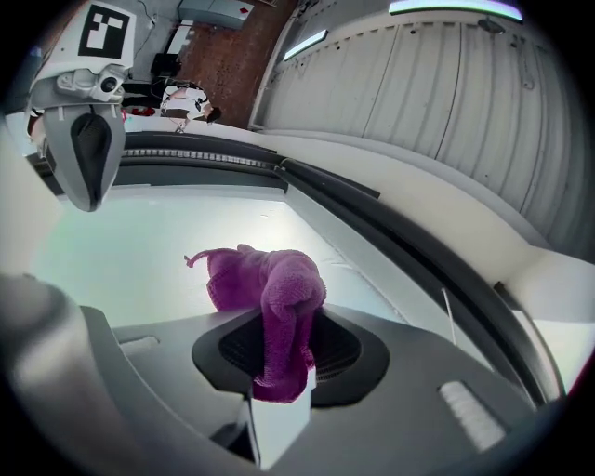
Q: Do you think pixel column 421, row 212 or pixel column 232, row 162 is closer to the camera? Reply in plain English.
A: Pixel column 232, row 162 sits closer.
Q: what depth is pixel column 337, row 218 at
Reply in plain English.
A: That's 0.228 meters.
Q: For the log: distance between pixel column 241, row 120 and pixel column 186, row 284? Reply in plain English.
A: That's roughly 3.738 meters.
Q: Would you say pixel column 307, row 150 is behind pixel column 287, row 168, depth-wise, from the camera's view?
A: yep
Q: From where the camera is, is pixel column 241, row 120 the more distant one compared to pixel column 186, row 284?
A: yep
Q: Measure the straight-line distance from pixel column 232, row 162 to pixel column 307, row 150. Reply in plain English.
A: Estimated: 1.336 meters.
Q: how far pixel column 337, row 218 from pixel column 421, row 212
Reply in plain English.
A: Roughly 0.776 meters.
